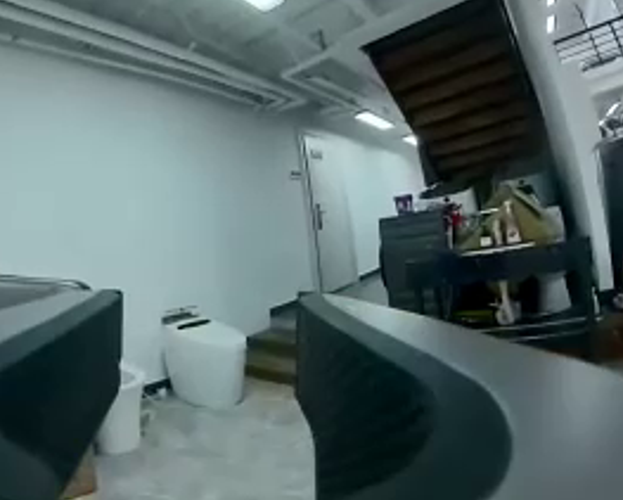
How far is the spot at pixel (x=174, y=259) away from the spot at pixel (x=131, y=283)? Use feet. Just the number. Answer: 1.4
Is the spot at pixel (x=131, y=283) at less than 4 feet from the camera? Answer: no
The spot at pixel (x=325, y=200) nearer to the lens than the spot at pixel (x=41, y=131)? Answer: no
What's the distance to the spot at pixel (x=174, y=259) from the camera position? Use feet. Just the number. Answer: 9.1
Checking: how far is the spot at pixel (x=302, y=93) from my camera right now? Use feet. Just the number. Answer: 12.4
